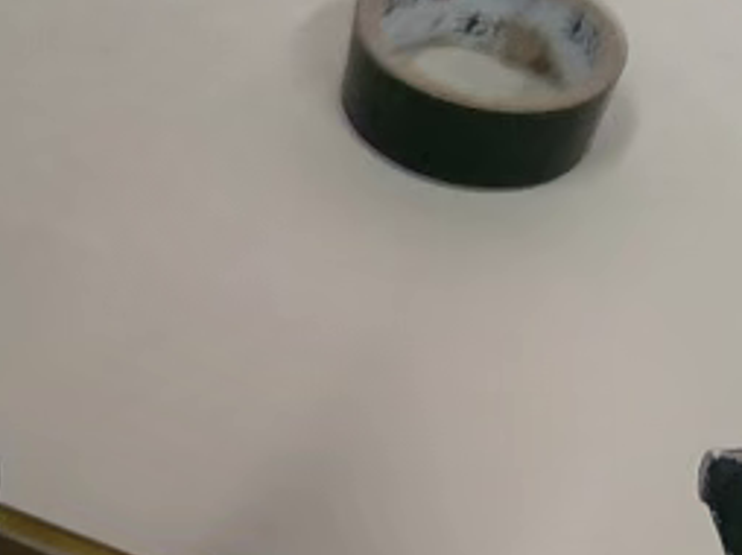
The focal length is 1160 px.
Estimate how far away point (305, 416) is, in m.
0.194
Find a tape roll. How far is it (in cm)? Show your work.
Pixel: (506, 129)
Edges: (353, 14), (598, 125)
Size in pixels = sqrt((598 - 353)^2 + (125 - 14)^2) = 269 px
True size ≈ 5.3 cm
Distance from the camera = focal length * true size / size in pixels = 1160 * 5.3 / 269 = 22.9 cm
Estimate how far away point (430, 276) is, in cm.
21.4
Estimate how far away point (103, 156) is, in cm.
22.4
